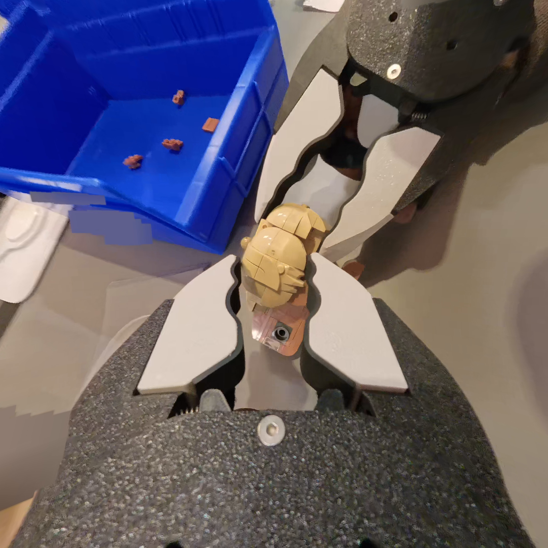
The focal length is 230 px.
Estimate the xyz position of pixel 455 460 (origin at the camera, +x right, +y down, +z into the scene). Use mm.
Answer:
(38, 39, 48)

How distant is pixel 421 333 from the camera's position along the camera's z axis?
168 mm

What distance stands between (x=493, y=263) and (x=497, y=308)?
0.109 feet

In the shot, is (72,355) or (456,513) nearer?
(456,513)

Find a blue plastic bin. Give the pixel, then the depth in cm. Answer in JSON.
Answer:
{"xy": [207, 177], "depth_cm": 17.0}

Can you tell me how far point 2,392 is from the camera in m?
0.269

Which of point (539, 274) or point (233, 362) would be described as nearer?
point (233, 362)

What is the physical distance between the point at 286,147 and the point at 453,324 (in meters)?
0.166

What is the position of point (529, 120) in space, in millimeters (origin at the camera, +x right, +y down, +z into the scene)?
(213, -128, 192)

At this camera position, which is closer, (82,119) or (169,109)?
(169,109)

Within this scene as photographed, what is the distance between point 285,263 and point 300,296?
28mm

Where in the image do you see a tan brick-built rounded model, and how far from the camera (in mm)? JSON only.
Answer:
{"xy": [275, 252], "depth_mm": 127}

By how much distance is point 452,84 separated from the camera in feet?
0.342

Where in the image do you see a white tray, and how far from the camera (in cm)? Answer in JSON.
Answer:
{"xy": [23, 237], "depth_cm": 33.7}

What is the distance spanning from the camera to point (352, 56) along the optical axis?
0.116 m

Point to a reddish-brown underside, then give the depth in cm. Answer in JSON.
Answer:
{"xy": [284, 332], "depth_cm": 16.1}

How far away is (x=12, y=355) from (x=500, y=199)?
53.2 centimetres

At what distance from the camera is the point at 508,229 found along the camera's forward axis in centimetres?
17.2

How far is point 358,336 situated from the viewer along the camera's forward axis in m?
0.076

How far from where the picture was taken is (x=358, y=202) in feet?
0.425

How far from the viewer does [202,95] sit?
0.281 meters
